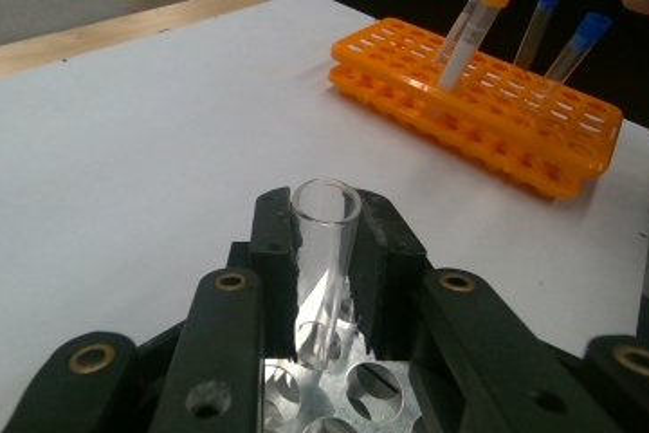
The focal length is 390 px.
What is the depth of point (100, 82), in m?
0.36
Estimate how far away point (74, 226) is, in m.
0.24
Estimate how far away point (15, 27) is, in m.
1.75
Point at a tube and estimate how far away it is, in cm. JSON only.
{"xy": [314, 338], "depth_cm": 10.2}
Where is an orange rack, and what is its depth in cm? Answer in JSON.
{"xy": [545, 145], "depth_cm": 29.3}
